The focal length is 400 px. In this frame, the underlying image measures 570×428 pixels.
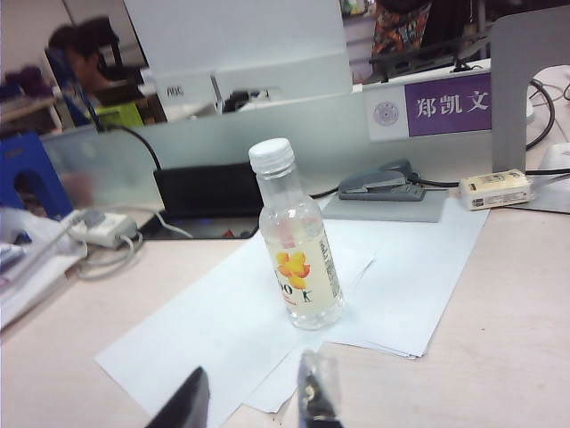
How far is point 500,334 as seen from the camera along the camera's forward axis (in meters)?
0.37

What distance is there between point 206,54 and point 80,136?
316mm

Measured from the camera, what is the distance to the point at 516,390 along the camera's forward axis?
1.062 feet

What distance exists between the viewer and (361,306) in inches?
17.68

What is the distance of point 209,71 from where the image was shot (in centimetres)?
88.4

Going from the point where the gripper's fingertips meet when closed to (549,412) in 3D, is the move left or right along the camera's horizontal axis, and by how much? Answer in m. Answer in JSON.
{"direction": "right", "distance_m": 0.203}

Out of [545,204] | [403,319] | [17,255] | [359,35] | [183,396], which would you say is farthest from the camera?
[359,35]

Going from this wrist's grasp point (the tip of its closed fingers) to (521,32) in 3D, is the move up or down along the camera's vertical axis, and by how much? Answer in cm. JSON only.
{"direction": "up", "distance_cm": 25.1}

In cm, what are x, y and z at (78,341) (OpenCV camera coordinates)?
(-27.2, 16.5, 52.4)

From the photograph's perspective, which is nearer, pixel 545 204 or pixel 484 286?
pixel 484 286

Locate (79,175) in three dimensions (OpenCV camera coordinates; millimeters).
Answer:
(-473, -84, 914)

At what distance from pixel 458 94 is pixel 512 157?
4.64 inches

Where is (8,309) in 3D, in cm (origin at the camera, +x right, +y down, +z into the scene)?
(-40.9, 14.1, 58.9)

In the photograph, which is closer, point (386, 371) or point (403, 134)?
point (386, 371)

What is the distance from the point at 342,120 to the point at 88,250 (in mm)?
510

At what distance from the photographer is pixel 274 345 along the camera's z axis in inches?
16.95

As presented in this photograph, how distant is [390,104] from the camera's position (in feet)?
1.96

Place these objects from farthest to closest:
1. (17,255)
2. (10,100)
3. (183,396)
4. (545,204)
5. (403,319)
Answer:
(10,100), (17,255), (545,204), (403,319), (183,396)

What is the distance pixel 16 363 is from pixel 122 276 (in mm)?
176

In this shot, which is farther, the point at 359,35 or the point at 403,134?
the point at 359,35

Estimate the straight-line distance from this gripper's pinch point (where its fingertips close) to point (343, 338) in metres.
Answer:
0.34

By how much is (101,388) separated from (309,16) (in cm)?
63.7

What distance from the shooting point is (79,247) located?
718mm

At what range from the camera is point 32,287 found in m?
0.62

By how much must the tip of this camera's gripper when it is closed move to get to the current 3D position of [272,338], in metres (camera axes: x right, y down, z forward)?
(-0.010, 0.099, 0.345)

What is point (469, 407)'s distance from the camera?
321mm

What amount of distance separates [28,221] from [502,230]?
81.8 centimetres
